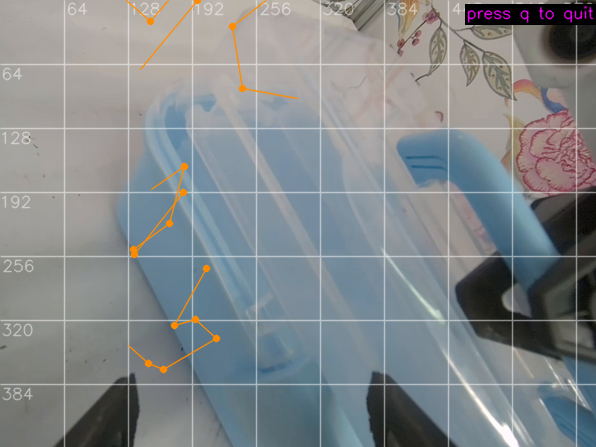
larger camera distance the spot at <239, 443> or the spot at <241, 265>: spot at <239, 443>
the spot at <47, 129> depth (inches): 6
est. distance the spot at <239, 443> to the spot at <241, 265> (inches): 4
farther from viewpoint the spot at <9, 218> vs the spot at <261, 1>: spot at <261, 1>
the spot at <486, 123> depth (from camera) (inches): 24
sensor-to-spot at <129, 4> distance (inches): 9
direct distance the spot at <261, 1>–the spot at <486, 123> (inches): 17
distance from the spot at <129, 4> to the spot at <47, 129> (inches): 6
